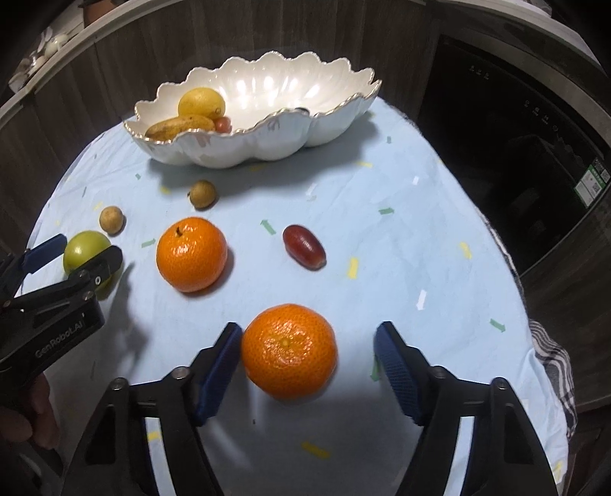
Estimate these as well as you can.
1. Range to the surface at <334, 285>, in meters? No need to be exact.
0.14
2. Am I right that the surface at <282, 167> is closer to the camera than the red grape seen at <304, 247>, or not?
no
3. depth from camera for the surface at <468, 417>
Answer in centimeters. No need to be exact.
9
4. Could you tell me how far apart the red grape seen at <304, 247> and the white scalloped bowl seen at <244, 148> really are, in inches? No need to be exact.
3
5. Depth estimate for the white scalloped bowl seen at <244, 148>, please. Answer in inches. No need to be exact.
6
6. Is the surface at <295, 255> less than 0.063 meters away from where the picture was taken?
no
